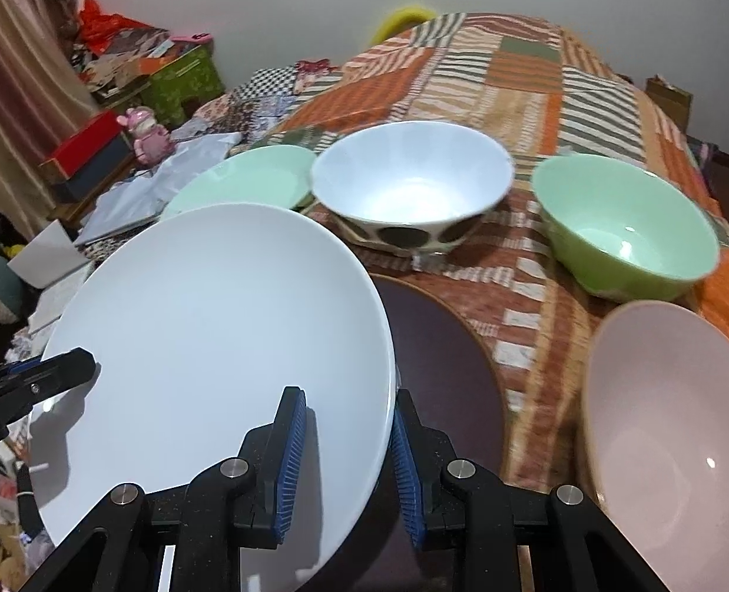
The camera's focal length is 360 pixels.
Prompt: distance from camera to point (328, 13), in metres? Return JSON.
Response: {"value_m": 1.242}

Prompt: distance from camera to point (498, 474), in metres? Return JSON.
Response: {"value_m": 0.130}

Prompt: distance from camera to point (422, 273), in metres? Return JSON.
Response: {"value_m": 0.228}

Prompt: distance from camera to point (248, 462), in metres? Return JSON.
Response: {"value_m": 0.075}

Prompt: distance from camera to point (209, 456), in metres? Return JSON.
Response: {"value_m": 0.126}

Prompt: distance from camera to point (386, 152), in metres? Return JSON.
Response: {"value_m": 0.296}

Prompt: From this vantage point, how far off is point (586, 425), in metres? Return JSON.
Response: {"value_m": 0.095}

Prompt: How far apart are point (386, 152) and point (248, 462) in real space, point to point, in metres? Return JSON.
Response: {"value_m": 0.279}

